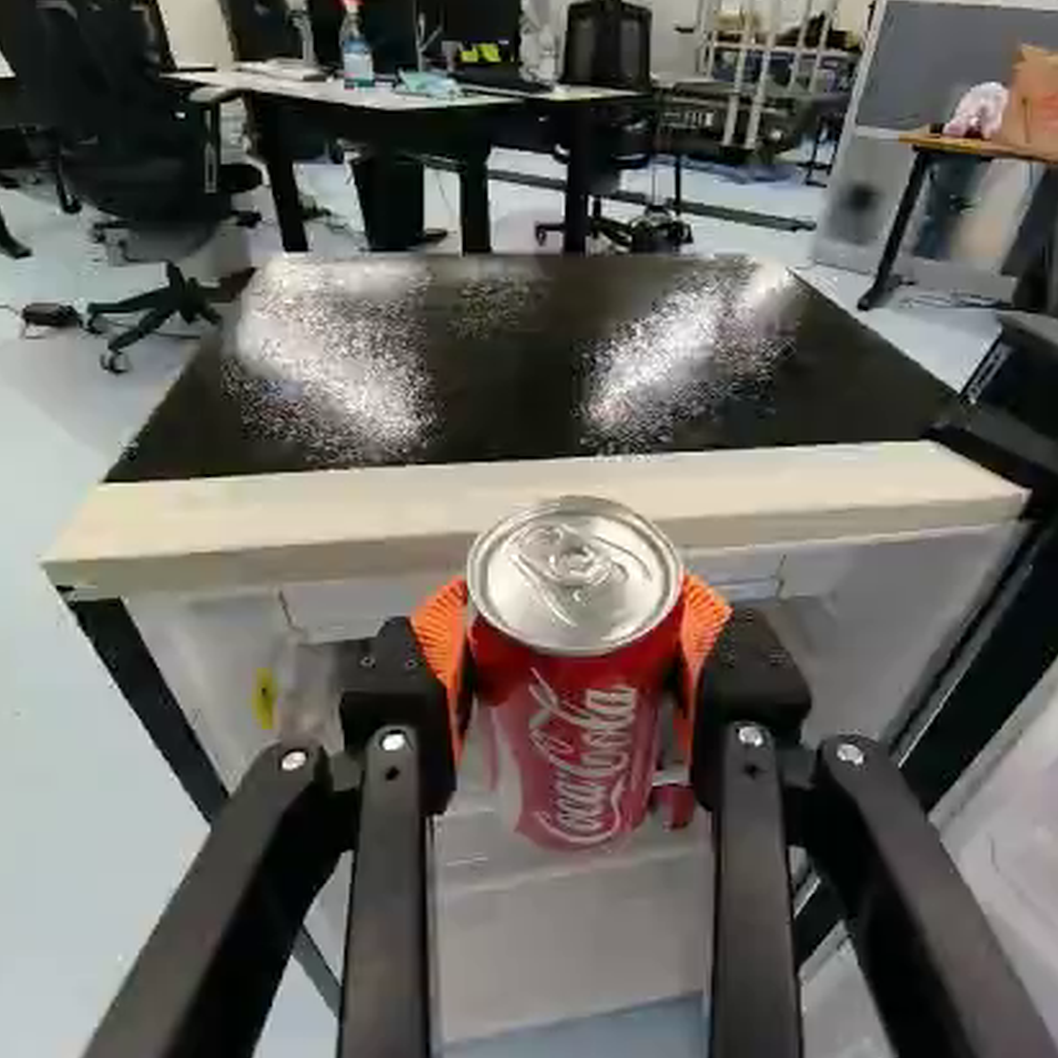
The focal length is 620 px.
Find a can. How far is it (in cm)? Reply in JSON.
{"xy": [576, 579], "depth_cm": 16.2}
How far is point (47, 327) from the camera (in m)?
2.237
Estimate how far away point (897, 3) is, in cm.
264.1
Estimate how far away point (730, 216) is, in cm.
407.3
